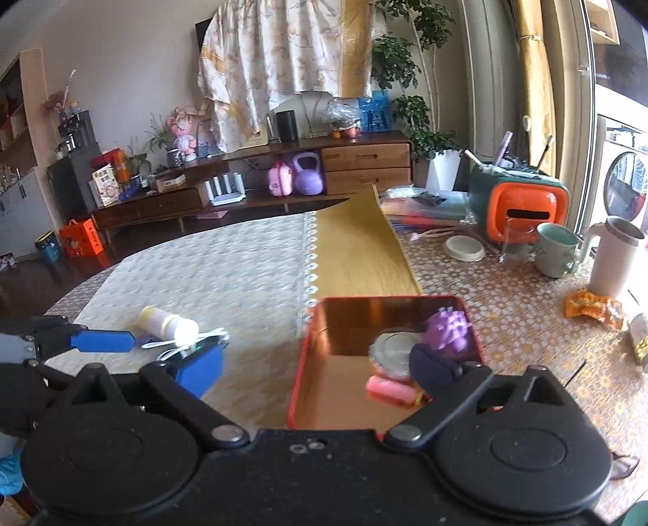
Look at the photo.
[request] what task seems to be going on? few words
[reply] Robot arms handling small tabletop items
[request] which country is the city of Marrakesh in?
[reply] Morocco
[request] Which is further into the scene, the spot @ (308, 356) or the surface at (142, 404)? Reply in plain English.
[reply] Farther: the spot @ (308, 356)
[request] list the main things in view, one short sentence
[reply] There's a table with a tray of small items, a white bottle, mugs and a teal and orange box, plus a wooden cabinet, a plant and a washing machine behind.
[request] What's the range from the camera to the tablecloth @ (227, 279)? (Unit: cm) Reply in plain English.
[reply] Close to 55.4 cm.
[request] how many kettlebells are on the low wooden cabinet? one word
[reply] Two
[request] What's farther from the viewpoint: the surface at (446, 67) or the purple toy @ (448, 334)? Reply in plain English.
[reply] The surface at (446, 67), by depth.
